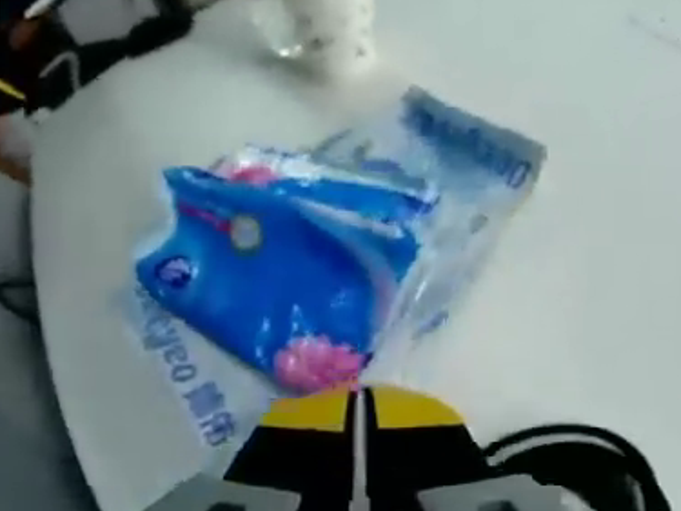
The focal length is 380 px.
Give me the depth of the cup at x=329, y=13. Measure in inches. 8.4 in
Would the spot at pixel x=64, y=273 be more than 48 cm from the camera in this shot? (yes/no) no
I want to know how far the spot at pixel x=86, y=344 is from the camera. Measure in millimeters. 191 mm
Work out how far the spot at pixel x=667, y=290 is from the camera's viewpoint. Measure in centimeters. 14.0 cm
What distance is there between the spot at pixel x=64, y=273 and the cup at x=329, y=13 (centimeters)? 25.5 cm
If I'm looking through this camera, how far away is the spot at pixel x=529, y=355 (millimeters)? 146 mm
